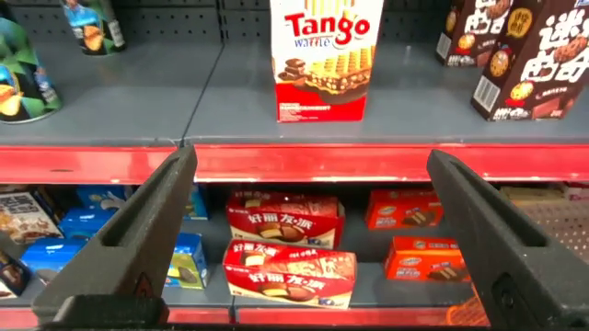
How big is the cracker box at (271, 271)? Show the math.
Actual size: about 23.0 cm
Opposite edges: (224, 265), (353, 282)
Size in the image = sqrt((353 - 224)^2 + (282 - 265)^2) = 130 px
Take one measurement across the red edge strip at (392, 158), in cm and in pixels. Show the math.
Actual size: about 3.9 cm
Opposite edges: (392, 144), (392, 180)
Size in the image = 180 - 144 = 36 px
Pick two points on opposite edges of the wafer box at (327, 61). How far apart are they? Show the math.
Actual size: about 10.1 cm
Opposite edges: (271, 61), (373, 61)
Size in the image = 373 - 271 = 102 px
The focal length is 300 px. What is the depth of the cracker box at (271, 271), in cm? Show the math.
Distance = focal length * actual size / size in the image = 300 * 23.0 / 130 = 53.1 cm
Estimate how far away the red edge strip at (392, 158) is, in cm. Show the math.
Distance = focal length * actual size / size in the image = 300 * 3.9 / 36 = 32.5 cm
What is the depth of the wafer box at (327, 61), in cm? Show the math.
Distance = focal length * actual size / size in the image = 300 * 10.1 / 102 = 29.7 cm
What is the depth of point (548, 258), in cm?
7.2
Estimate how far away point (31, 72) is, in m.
0.326
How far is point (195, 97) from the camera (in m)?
0.387
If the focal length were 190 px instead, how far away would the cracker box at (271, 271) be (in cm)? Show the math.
Distance = focal length * actual size / size in the image = 190 * 23.0 / 130 = 33.6 cm
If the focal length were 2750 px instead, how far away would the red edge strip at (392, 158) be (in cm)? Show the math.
Distance = focal length * actual size / size in the image = 2750 * 3.9 / 36 = 297.9 cm
